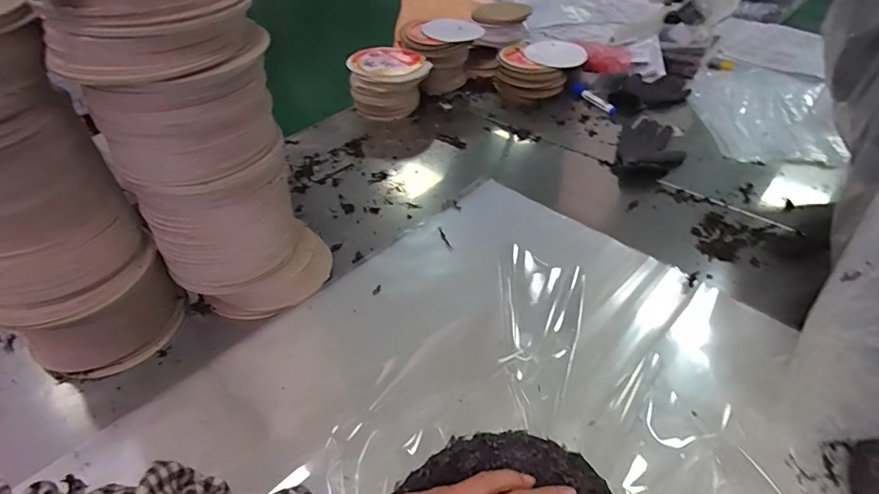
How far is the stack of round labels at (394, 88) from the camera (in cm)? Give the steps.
Edges: (346, 66), (432, 66)
Real size ≈ 18.0 cm
Size in pixels = 432 - 346 = 86 px
Focal length ≈ 470 px
Distance = focal length · real size / size in pixels = 470 · 18.0 / 86 = 98.4 cm
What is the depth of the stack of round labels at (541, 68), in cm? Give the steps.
Edges: (496, 69), (588, 57)
Real size ≈ 20.8 cm
Size in pixels = √((588 - 496)² + (69 - 57)²) = 93 px
Distance = focal length · real size / size in pixels = 470 · 20.8 / 93 = 105.1 cm
